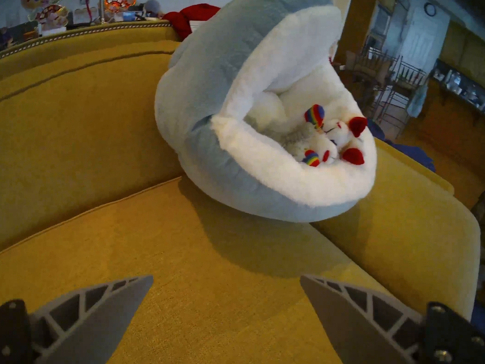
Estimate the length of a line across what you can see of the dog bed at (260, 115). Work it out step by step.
Actual size ≈ 27.1 cm
Edges: (231, 1), (288, 221)
Apparent size = √((288 - 231)² + (221 - 1)²) = 227 px
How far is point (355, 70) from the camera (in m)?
2.582
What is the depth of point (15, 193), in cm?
32.0
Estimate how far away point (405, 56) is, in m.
3.391
